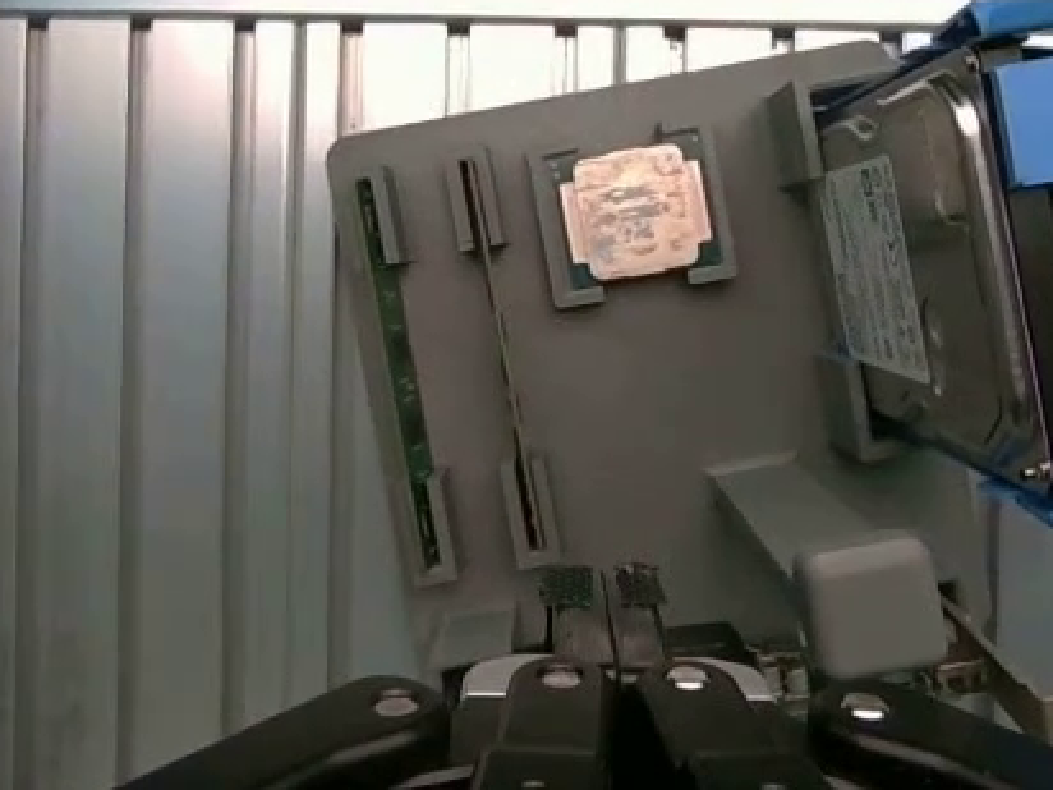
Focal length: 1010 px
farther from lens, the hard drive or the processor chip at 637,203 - the processor chip
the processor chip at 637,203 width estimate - 4.9 centimetres
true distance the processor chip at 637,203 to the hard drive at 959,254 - 13.4 centimetres
